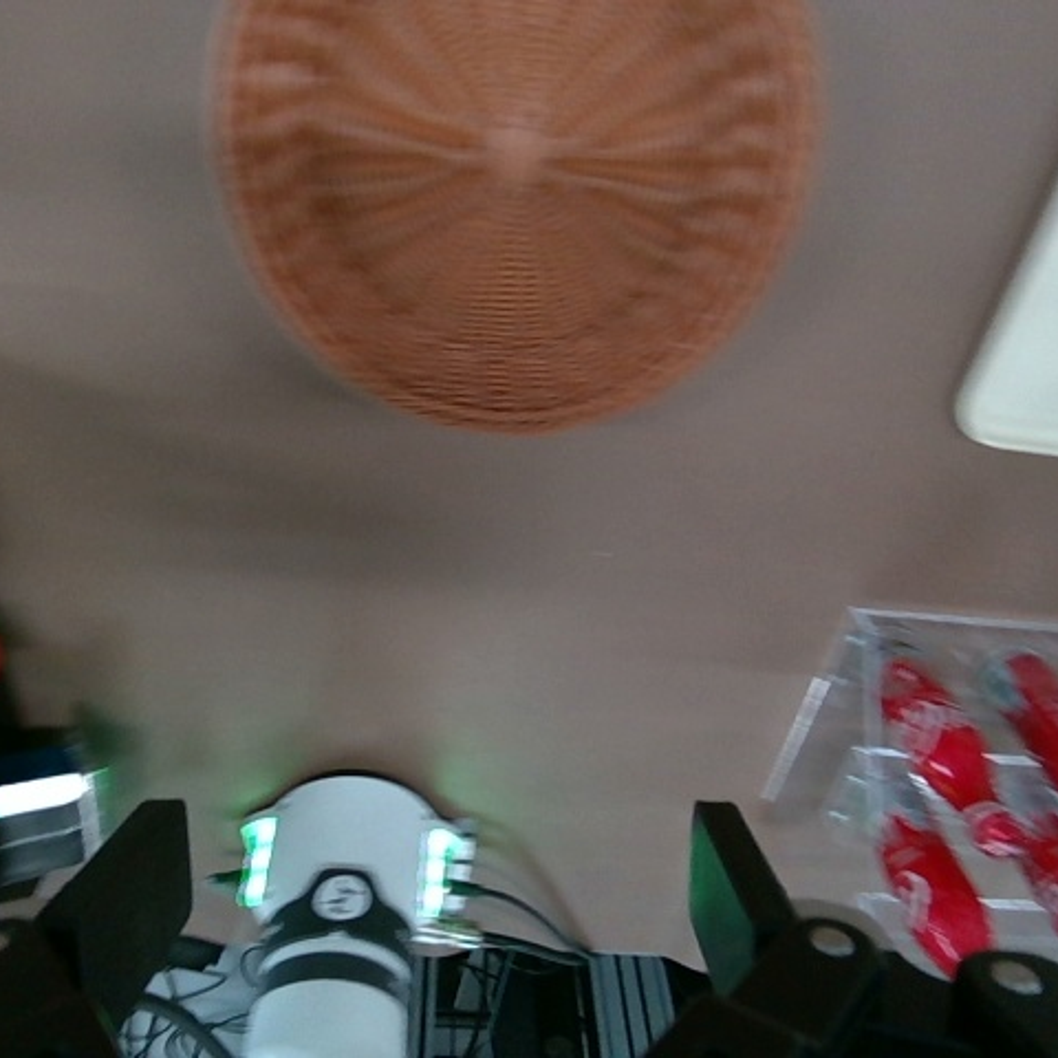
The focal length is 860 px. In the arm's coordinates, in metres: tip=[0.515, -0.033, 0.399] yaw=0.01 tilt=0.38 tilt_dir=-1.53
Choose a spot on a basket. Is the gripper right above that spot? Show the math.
Basket: pixel (516, 190)
Where the gripper would land: (473, 278)
Offset right in the picture: about 0.025 m
Offset up in the picture: about 0.048 m
Picture right, in the arm's axes = (cos(yaw), sin(yaw)) = (cos(0.01), sin(0.01)) = (1.000, 0.010)
Picture up, in the arm's axes = (-sin(yaw), cos(yaw)) = (-0.010, 1.000)
Move = offset right * picture right + offset up * picture up = 0.025 * (1.000, 0.010) + 0.048 * (-0.010, 1.000) = (0.025, 0.048) m
Target = tip + move = (0.515, -0.033) + (0.025, 0.048) = (0.540, 0.015) m
Distance to move = sqrt(0.025^2 + 0.048^2) = 0.054 m
Lined up (within 0.02 m)? 0.054 >= 0.02, so no
